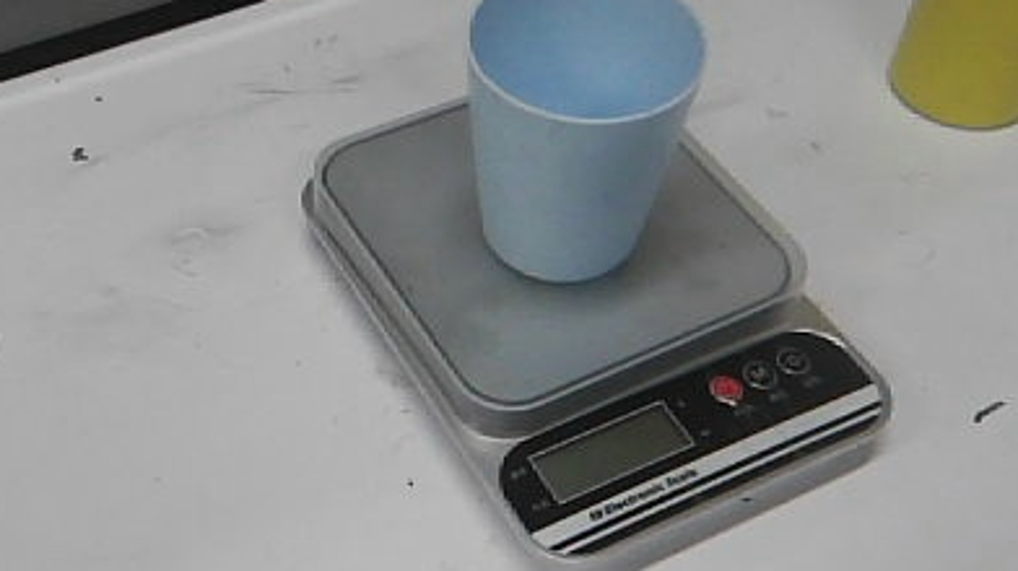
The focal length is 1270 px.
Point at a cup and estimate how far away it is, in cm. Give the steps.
Position in the image: (588, 53)
Edge pixels: (471, 124), (681, 124)
Apparent size = 681 - 471 = 210 px
True size ≈ 6.6 cm
Depth = focal length * true size / apparent size = 1270 * 6.6 / 210 = 39.9 cm
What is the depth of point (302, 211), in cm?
52.1
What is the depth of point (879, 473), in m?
0.450
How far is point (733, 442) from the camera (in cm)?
43.0
